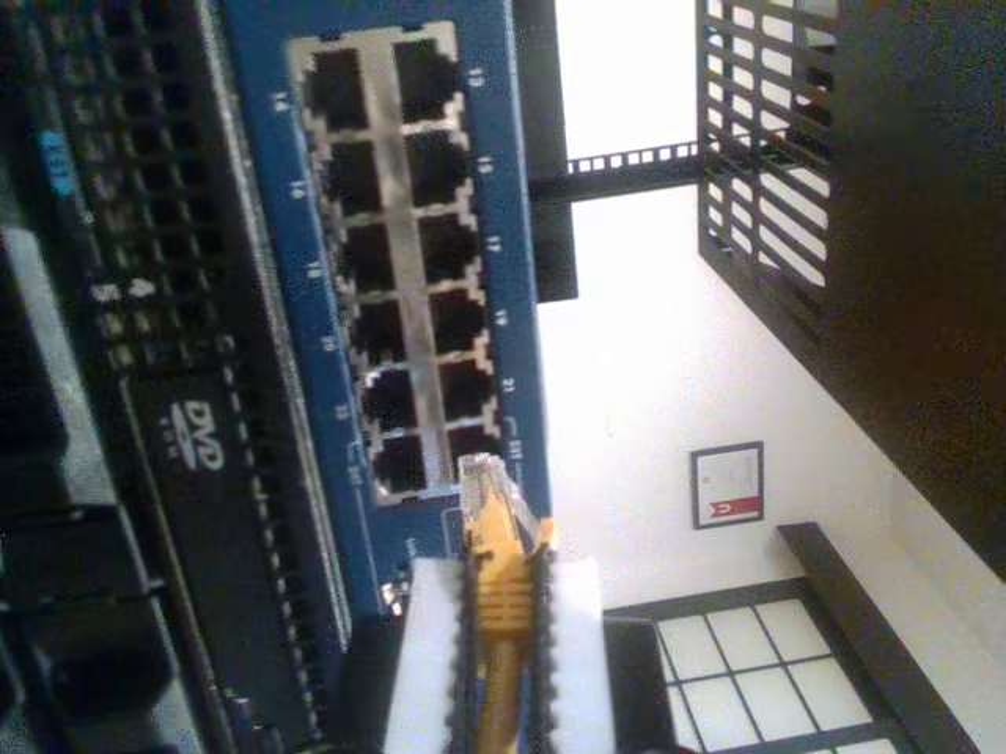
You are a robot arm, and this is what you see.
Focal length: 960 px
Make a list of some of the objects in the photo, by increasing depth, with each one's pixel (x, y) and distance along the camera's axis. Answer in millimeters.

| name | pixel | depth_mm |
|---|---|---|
| blue network switch | [384, 137] | 156 |
| framed certificate | [726, 481] | 4679 |

